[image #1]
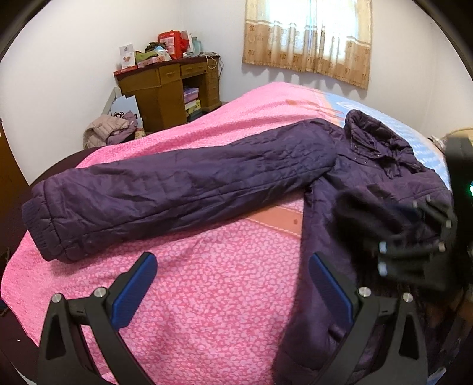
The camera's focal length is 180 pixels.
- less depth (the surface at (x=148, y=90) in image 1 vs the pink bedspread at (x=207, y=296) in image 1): The pink bedspread at (x=207, y=296) in image 1.
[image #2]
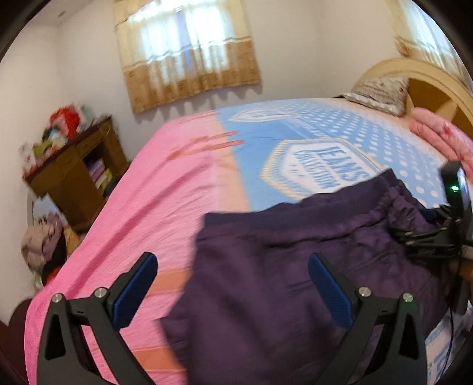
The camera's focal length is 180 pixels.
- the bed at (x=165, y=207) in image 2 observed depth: 41.8 cm.
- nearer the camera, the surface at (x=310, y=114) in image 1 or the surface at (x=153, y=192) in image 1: The surface at (x=153, y=192) in image 1.
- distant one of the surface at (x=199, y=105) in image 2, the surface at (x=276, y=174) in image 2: The surface at (x=199, y=105) in image 2.
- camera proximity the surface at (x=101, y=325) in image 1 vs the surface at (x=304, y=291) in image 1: The surface at (x=101, y=325) in image 1.
